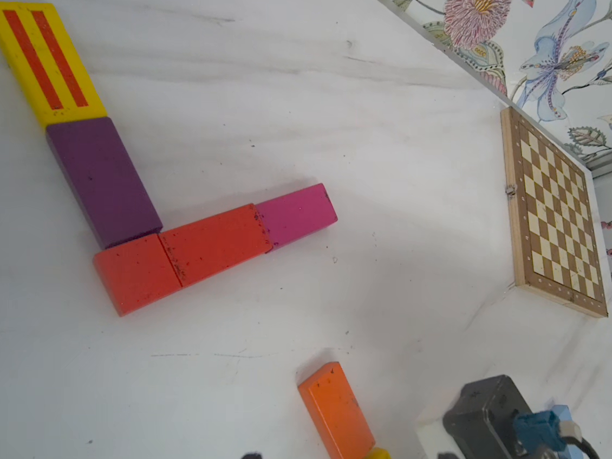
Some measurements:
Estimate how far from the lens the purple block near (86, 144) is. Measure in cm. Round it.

~18 cm

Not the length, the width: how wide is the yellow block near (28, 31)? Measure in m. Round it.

~0.03 m

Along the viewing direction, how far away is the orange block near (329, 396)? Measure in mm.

~231 mm

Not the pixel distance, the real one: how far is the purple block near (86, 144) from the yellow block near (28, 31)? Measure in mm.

~55 mm

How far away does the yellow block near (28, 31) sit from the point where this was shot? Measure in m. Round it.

~0.17 m

